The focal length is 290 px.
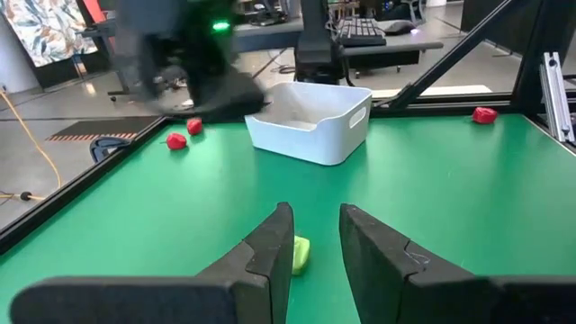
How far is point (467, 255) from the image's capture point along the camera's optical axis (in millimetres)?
280

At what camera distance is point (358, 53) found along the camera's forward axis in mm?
848

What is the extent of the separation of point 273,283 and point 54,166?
3154 mm

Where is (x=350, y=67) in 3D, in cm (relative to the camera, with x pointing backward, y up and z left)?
(-87.5, 29.4, -18.1)

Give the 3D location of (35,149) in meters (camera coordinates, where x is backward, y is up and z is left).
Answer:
(-2.848, 0.148, 2.520)

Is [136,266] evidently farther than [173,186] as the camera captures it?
No

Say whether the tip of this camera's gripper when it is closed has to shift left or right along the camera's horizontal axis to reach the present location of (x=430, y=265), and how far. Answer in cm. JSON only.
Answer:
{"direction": "right", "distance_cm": 2.0}

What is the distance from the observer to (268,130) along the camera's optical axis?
478 millimetres

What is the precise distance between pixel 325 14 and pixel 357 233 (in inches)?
19.38

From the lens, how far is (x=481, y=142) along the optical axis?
0.46m

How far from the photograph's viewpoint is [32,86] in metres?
4.65

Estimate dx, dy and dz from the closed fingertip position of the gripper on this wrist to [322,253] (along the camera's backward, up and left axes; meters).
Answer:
(-0.189, -0.072, -0.023)

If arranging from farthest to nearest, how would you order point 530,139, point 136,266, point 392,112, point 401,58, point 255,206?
point 401,58 > point 392,112 > point 530,139 > point 255,206 > point 136,266

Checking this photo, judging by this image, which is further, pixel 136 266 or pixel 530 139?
pixel 530 139

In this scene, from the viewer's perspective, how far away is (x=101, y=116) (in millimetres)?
3477

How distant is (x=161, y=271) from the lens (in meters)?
0.30

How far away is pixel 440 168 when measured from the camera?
41.0 centimetres

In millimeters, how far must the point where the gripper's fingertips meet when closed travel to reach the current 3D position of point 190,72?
233

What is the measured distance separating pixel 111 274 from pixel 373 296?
33.0 cm

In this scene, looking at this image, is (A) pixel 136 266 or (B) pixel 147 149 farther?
(B) pixel 147 149

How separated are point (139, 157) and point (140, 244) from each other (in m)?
0.25

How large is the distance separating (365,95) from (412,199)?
0.20 m

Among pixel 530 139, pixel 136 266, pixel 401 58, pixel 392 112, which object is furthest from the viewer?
pixel 401 58

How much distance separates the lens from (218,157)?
50.8 centimetres

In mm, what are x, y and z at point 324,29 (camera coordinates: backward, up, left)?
(-501, 234, -58)

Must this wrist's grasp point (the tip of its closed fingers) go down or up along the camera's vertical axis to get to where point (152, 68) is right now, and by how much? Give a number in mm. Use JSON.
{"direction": "up", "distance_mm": 110}

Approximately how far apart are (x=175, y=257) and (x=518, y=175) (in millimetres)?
441
